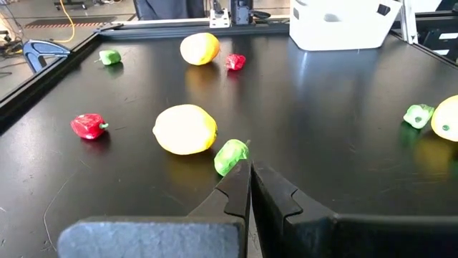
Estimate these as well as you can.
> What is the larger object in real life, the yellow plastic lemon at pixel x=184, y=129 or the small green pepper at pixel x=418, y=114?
the yellow plastic lemon
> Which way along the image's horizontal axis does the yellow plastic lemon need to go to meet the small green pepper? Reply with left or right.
right
